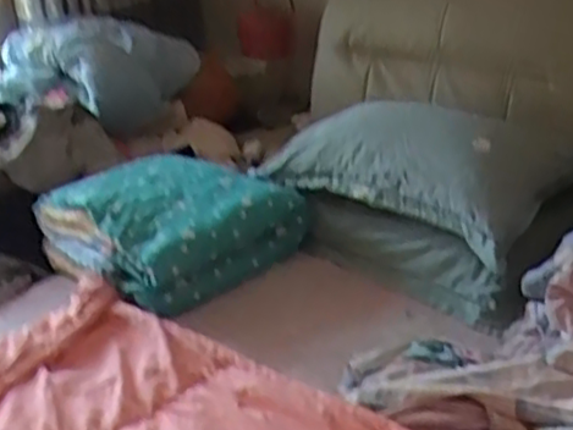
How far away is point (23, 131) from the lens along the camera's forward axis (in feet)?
6.42

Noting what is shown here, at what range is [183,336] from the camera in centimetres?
141.6

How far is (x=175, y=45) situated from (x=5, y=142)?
2.136ft

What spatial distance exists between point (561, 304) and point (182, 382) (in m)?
0.63

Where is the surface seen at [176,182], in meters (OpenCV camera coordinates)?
(-0.230, -0.069, 1.730)

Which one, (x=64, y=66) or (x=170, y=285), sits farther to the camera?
(x=64, y=66)

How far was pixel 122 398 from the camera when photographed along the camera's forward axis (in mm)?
1283

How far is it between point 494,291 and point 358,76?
866 mm

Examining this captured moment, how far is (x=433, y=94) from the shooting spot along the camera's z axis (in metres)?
1.95

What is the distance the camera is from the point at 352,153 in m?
1.64

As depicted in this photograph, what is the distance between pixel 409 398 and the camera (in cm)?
116.2

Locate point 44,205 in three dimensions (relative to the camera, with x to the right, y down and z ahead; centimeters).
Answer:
(-50.0, -2.0, 172.8)

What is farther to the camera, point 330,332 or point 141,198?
point 141,198

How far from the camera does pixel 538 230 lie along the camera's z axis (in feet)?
4.82

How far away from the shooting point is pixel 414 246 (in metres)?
1.57

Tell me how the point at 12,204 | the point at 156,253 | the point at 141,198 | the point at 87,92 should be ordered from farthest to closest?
the point at 87,92, the point at 12,204, the point at 141,198, the point at 156,253

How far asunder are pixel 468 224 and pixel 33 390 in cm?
76.4

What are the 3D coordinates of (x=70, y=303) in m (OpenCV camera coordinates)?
(-0.390, 0.160, 1.510)

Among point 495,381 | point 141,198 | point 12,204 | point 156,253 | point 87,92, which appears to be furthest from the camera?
point 87,92

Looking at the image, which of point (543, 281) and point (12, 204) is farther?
point (12, 204)

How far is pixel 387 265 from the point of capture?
5.319ft

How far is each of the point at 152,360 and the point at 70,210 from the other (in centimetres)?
46.0

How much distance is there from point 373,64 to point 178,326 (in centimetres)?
90.9
